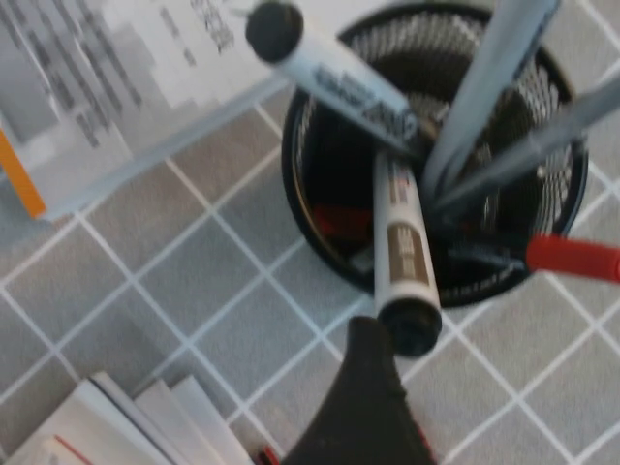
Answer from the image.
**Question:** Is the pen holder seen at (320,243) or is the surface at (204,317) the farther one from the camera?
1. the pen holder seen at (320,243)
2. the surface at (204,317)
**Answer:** 2

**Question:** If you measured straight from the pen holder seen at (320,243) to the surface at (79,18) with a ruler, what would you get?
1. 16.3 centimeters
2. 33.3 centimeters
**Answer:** 1

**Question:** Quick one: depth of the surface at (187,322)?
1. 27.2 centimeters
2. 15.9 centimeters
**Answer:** 1

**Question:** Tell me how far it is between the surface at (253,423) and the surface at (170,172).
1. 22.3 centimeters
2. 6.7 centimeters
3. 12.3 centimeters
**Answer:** 3

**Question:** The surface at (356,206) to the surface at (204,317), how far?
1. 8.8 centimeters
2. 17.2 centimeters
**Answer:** 1

